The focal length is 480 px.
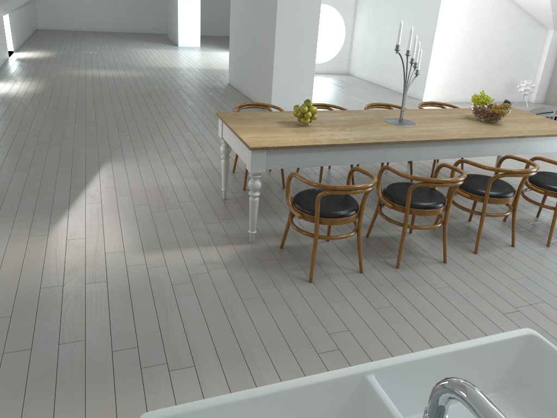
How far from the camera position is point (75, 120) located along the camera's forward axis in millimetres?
6617

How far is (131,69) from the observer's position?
10.8 m

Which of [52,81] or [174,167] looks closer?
[174,167]

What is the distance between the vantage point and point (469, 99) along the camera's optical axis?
9786 millimetres

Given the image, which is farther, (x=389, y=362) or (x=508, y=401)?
(x=508, y=401)

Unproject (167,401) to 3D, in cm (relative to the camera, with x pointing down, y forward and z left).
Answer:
(97, 226, 52)

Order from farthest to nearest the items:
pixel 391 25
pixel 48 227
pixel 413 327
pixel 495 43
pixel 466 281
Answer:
pixel 391 25, pixel 495 43, pixel 48 227, pixel 466 281, pixel 413 327

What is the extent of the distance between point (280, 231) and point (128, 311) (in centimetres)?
147

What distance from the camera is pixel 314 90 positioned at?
9.86 metres

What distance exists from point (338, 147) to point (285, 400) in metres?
2.74

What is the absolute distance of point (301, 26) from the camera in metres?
7.33

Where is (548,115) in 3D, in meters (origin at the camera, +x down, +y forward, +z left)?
(-1.65, 10.04, -5.61)

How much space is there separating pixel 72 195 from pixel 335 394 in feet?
12.5

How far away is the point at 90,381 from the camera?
7.67 feet

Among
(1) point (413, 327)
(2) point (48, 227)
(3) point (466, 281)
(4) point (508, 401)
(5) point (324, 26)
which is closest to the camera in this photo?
(4) point (508, 401)

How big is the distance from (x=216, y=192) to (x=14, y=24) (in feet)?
35.5

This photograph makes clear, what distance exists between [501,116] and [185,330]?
3.38 metres

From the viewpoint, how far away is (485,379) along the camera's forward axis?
1.23 m

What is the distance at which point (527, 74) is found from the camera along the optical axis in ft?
33.0

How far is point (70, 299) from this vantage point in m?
2.92

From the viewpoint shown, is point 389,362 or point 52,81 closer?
point 389,362

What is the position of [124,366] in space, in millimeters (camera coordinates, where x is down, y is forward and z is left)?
(869, 2446, 782)

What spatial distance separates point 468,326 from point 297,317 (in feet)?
3.43
